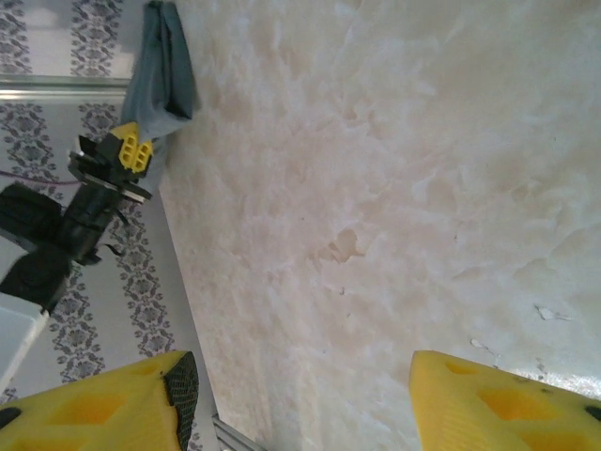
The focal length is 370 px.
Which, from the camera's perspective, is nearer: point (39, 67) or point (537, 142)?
point (537, 142)

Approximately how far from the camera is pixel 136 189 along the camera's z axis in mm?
513

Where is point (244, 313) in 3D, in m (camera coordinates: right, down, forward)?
(-0.080, 0.119, 0.527)

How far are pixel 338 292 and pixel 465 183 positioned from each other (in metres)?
0.162

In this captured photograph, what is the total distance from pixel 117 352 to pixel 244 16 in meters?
0.634

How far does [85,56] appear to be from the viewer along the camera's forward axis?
0.680 meters

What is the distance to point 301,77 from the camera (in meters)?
0.323

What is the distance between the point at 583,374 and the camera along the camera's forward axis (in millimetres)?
190

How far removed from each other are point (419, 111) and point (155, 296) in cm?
68.0

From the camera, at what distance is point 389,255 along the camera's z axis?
28.2 centimetres

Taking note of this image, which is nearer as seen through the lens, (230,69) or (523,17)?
(523,17)

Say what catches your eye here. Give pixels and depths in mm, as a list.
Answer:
- t-shirt [165,75]: 511 mm

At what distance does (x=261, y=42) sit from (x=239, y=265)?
10.92 inches

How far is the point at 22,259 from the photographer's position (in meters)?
0.440

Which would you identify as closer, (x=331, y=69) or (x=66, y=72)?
(x=331, y=69)

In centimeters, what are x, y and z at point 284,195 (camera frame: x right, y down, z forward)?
(-1.7, -3.5, 38.4)

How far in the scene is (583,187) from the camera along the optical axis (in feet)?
0.569

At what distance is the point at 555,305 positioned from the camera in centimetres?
19.4
